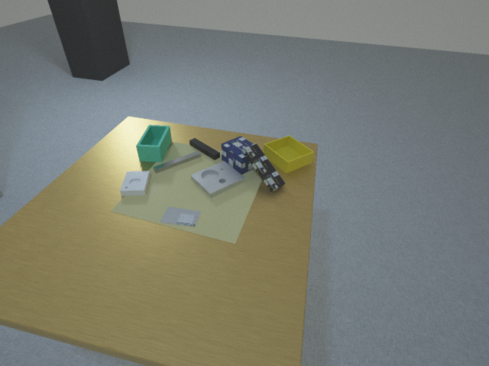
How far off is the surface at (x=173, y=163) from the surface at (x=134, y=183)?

132 mm

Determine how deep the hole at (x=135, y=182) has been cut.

3 mm

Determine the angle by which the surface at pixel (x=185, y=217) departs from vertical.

90°

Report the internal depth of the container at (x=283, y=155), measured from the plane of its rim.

37 mm

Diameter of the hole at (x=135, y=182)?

31 mm

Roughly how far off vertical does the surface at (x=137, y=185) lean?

85°

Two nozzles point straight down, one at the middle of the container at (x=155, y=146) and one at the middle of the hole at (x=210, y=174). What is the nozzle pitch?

233 mm

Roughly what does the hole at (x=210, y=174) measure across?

50 mm

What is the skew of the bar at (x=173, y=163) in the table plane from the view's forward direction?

51°

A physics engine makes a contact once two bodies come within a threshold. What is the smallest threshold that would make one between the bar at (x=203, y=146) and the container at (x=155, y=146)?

65 mm

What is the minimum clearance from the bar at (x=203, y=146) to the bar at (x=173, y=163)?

15 mm

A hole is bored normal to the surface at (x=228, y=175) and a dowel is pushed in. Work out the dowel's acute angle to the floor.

89°

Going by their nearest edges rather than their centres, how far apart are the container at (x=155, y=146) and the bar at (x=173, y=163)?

24 mm

